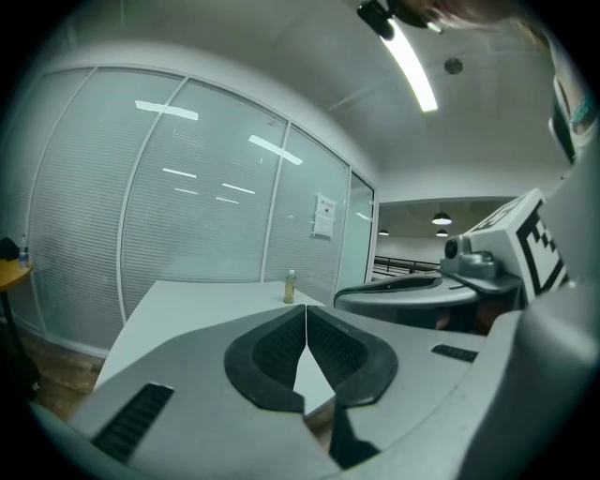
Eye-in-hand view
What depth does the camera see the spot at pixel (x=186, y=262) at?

That's 0.81 m.

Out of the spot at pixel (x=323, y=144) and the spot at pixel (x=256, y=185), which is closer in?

The spot at pixel (x=256, y=185) is closer.

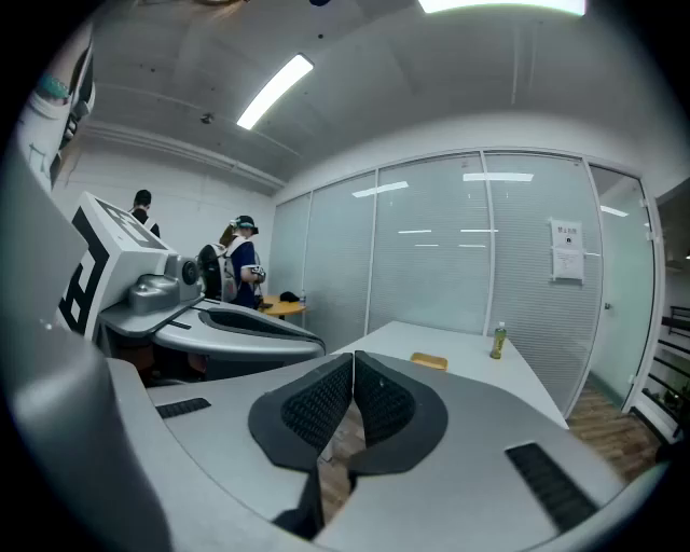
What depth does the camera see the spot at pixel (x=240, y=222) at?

That's 1.21 m.

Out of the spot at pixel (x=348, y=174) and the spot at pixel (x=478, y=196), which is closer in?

The spot at pixel (x=478, y=196) is closer.

